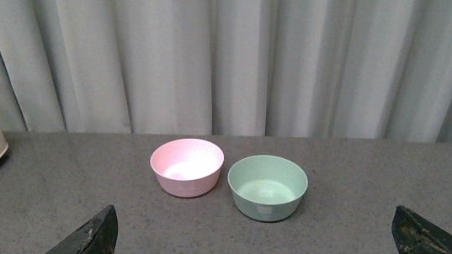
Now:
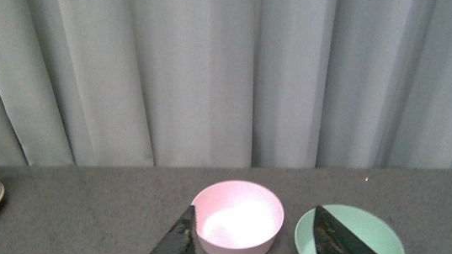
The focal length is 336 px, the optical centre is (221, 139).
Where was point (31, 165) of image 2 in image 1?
[30, 130]
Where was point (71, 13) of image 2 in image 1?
[64, 3]
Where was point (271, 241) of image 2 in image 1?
[212, 180]
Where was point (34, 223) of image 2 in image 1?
[31, 170]
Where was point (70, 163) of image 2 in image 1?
[62, 130]
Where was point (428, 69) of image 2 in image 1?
[353, 55]
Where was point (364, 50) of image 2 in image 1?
[298, 38]
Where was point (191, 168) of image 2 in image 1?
[161, 135]
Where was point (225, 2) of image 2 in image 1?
out of view
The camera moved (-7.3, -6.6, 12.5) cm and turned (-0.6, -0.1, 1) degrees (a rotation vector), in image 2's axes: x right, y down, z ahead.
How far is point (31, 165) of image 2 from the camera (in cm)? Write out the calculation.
In image 1: (30, 130)
Lens distortion: small
Without the rotation = (30, 130) rotated by (0.6, 0.1, -1) degrees = (31, 130)
Shift in y = 130 - 165 = -35 px
Pixels from centre = 130 - 139 = -9 px
Depth = (focal length * move down - pixels from centre * move ahead) / shift = (336 * (-6.6) - (-9) * 12.5) / (-35) = (-2217.6 - (-112.5)) / (-35) = -2105.1 / (-35) = 60.1 cm
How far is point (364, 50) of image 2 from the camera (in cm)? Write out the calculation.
In image 1: (298, 38)
Lens distortion: small
Without the rotation = (298, 38) rotated by (0.6, 0.1, -1) degrees = (297, 33)
Shift in x = 297 - 364 = -67 px
Pixels from centre = 297 - 221 = 76 px
Depth = (focal length * move right - pixels from centre * move ahead) / shift = (336 * (-7.3) - 76 * 12.5) / (-67) = (-2452.8 - 950) / (-67) = -3402.8 / (-67) = 50.8 cm
